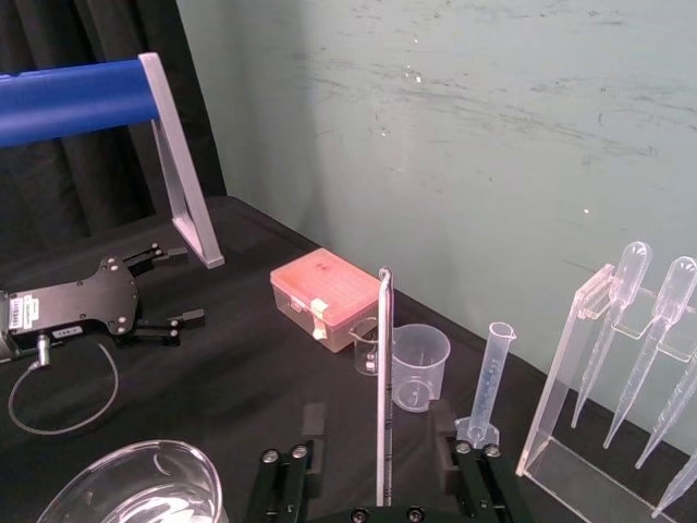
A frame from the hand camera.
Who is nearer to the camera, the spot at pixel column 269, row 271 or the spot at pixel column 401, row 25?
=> spot at pixel column 269, row 271
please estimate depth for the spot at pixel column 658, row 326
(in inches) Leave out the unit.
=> 9.3
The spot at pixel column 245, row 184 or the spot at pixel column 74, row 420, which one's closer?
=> spot at pixel column 74, row 420
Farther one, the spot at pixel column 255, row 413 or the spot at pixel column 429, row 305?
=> spot at pixel column 429, row 305
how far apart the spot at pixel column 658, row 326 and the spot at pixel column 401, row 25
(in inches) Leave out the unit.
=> 25.6
